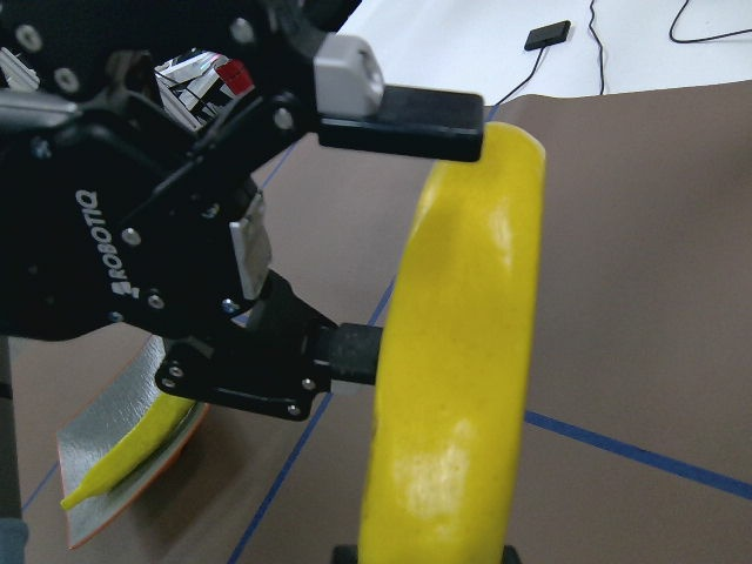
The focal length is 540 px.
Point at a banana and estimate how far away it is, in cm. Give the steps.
Pixel: (168, 410)
Edge pixels: (116, 443), (139, 464)
Apparent size = √((139 − 116)² + (464 − 443)²) = 31 px
True size ≈ 3.4 cm
Distance = focal length × true size ÷ apparent size = 540 × 3.4 ÷ 31 = 59.2 cm
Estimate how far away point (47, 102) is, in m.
0.133
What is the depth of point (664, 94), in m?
0.590
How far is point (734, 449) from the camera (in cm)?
36.4
